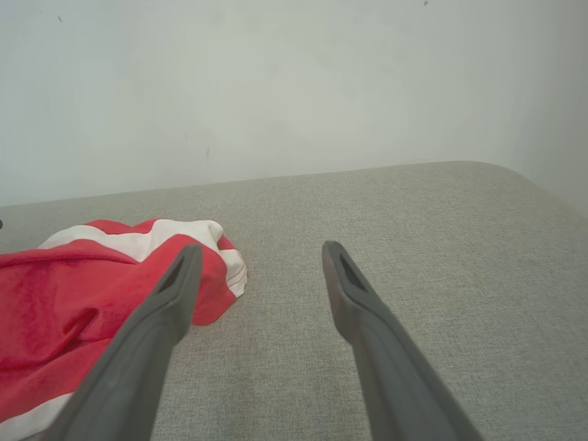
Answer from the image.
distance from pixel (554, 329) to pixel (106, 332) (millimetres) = 295
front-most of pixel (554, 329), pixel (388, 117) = pixel (554, 329)
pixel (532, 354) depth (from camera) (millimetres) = 188
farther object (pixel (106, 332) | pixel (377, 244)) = pixel (377, 244)
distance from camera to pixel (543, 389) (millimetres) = 170
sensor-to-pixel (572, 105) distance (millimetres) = 567
